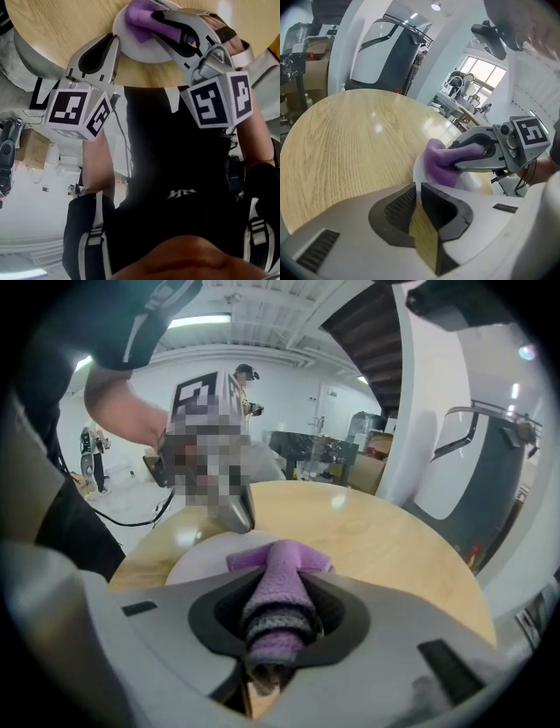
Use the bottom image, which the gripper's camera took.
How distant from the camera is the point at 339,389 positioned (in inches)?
104.25

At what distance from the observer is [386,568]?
0.137 meters

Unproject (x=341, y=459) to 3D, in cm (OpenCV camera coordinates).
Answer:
(38.1, -26.6, 76.1)

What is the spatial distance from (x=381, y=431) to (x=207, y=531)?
1657 millimetres

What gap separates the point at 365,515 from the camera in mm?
242

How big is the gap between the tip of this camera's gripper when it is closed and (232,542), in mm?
80

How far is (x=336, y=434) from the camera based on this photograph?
10.674ft

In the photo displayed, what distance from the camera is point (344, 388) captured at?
2.636 m

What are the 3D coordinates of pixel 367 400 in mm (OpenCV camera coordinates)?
(2531, -2968, 2885)

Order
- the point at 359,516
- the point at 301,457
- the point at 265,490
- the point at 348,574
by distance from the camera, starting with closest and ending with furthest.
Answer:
the point at 348,574 < the point at 359,516 < the point at 265,490 < the point at 301,457

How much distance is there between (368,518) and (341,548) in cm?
11.5

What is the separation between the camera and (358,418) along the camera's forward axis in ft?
5.467

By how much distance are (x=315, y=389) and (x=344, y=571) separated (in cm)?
376.5

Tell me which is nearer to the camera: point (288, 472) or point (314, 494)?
point (314, 494)

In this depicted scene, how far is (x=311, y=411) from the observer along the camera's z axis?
2812 mm

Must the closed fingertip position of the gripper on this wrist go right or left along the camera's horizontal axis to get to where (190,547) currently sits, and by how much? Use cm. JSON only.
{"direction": "left", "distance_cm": 11.4}

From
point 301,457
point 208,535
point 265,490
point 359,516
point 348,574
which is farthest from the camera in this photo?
point 301,457

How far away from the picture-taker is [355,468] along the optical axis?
960mm

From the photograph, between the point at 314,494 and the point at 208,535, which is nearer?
the point at 208,535

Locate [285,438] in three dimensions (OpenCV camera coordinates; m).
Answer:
(0.023, -0.346, 0.688)

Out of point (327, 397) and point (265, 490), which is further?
point (327, 397)

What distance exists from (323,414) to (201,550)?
3775mm

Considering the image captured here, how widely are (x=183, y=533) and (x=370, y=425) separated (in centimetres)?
229.4

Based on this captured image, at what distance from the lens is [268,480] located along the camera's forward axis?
0.737 metres

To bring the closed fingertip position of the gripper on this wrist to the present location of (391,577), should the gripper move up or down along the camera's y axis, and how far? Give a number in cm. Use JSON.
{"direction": "down", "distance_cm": 4.4}

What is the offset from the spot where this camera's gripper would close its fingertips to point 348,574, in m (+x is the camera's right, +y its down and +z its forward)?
(0.087, 0.033, 0.028)

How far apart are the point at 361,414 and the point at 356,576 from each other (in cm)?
235.1
